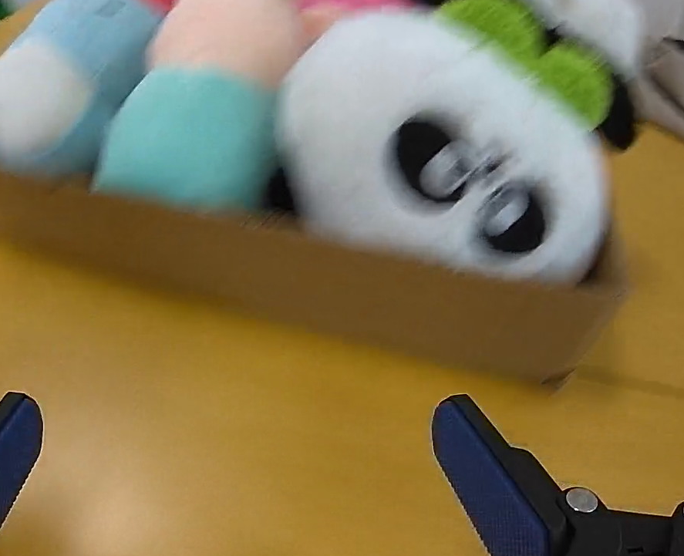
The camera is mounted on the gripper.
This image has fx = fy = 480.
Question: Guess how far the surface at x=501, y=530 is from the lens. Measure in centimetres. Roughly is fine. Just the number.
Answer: 8

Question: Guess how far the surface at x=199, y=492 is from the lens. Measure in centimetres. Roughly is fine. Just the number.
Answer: 19

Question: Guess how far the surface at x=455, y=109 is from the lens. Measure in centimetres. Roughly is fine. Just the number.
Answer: 17

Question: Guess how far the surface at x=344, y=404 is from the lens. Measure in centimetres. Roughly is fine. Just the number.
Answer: 23

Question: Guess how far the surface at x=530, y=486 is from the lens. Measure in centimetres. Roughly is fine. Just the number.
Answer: 8

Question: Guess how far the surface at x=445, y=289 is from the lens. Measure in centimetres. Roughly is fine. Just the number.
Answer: 19

